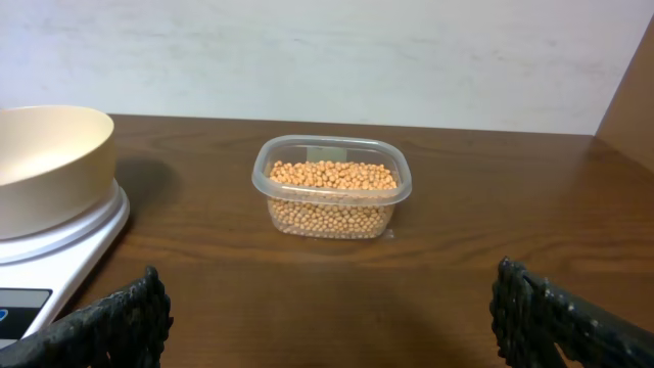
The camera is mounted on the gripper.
How far must you still advance to be level with the bowl seen at (x=41, y=153)?
(a) 0.256 m (b) 0.562 m
a
Determine whether the bowl seen at (x=41, y=153) is positioned to the right of the gripper in the frame.
(a) No (b) Yes
a
